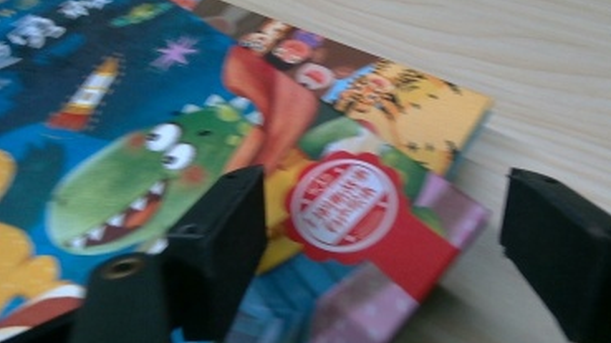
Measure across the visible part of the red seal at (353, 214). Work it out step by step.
Real span ≈ 5.3 cm
Opposite edges: (300, 175), (438, 277)
Apparent span = √((438 − 300)² + (277 − 175)²) = 172 px
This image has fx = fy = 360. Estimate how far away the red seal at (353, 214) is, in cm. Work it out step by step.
Depth = focal length × real span ÷ apparent span = 360 × 5.3 ÷ 172 = 11.1 cm
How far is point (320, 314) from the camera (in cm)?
9.6
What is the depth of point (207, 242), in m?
0.06
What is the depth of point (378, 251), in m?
0.10
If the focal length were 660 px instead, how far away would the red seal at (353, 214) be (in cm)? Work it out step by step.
Depth = focal length × real span ÷ apparent span = 660 × 5.3 ÷ 172 = 20.3 cm
